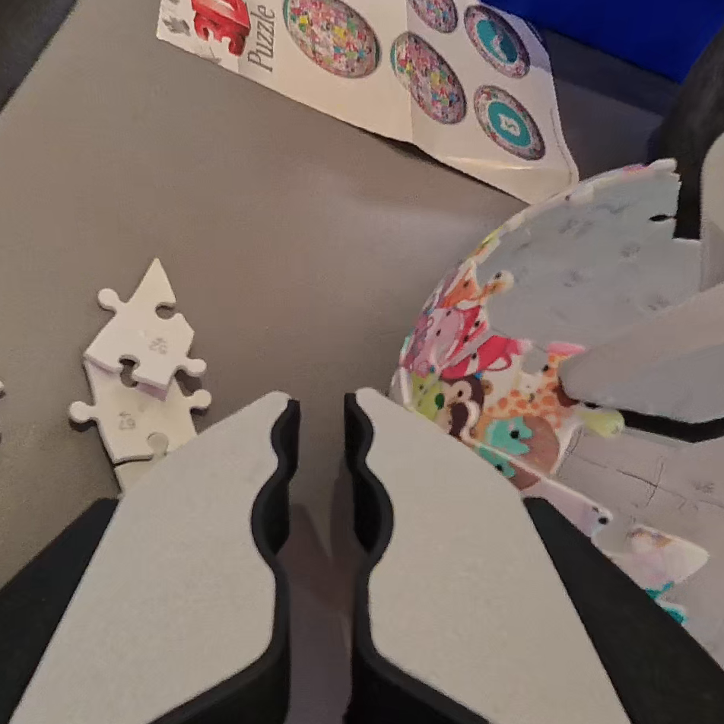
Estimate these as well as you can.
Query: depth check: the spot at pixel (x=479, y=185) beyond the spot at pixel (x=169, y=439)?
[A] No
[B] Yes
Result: B
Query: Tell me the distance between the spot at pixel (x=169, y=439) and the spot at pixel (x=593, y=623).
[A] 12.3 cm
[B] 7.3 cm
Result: A
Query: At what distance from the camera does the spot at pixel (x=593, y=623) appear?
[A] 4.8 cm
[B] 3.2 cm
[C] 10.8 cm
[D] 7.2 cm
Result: D
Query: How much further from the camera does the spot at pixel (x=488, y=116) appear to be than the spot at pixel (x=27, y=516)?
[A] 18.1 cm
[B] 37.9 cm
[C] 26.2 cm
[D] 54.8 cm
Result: A
